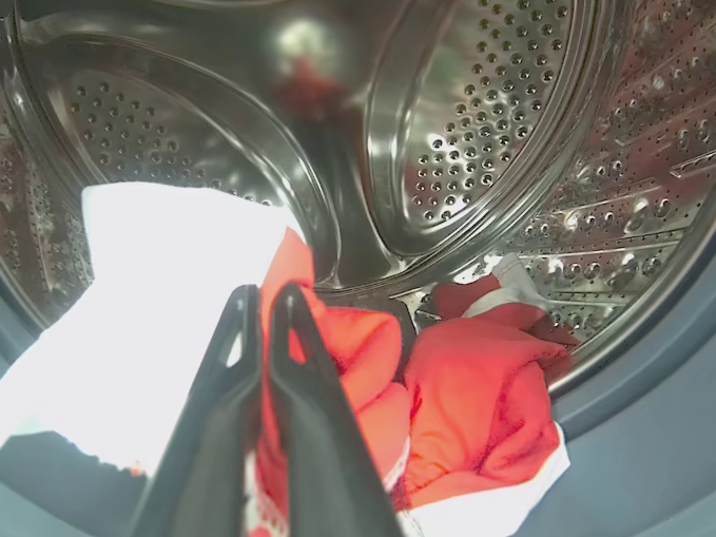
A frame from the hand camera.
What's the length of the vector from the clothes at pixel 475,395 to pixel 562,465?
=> around 4.4 cm
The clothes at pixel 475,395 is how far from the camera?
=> around 24.8 cm
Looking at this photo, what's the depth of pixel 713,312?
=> around 21.8 cm
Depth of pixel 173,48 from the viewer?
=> around 38.2 cm
